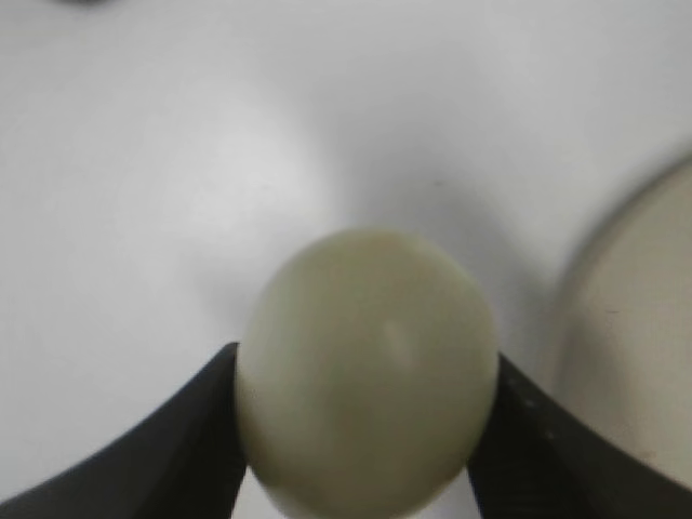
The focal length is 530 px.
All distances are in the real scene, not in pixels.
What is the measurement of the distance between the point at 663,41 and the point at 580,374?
5.53 inches

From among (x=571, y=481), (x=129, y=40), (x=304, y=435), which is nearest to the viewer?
(x=571, y=481)

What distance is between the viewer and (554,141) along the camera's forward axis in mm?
221

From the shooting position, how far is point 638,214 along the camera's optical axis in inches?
8.19

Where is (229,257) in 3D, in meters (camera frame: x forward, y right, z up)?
(0.212, -0.046, -0.006)

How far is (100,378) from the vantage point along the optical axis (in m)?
0.212

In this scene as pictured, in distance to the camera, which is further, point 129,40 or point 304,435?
point 129,40

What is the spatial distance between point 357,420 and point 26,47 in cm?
19.1

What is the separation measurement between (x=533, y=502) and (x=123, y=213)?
6.99 inches

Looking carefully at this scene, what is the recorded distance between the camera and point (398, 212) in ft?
0.714

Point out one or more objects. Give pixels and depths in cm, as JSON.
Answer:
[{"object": "pale whitish-green egg", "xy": [368, 368], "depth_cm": 9.6}]

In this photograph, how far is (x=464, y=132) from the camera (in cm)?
21.7

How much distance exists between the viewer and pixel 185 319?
213 mm

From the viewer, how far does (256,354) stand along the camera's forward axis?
0.103 meters

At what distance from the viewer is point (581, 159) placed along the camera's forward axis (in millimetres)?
222

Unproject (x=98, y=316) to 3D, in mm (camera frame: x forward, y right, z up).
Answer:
(210, -97, -29)

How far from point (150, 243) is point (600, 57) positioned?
0.196 metres

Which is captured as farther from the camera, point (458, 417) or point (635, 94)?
point (635, 94)
